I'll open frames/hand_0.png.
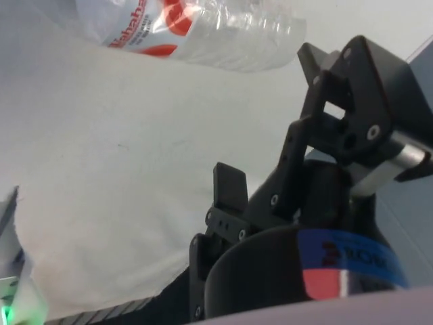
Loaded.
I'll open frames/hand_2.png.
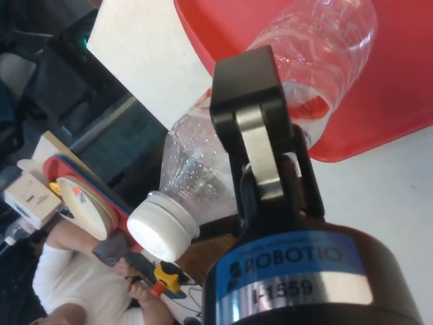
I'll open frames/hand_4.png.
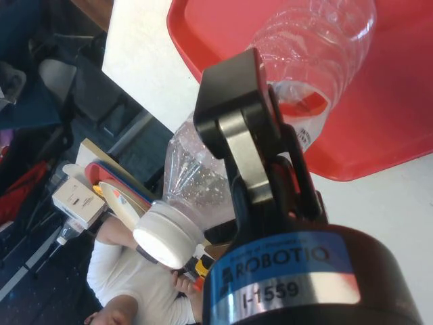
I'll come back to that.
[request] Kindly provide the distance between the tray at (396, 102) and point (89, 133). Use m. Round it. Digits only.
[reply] 3.10
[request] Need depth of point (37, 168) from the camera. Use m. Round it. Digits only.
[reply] 2.54
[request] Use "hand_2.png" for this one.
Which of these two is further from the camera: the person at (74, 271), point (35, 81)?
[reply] person at (74, 271)
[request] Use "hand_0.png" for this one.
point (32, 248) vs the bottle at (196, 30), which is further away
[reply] point (32, 248)
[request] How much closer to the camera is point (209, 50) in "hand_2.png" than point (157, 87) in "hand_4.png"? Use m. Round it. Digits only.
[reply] 0.13
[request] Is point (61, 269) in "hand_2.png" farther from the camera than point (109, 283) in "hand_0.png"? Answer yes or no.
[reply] Yes
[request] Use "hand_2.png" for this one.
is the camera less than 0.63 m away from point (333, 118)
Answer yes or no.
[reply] Yes
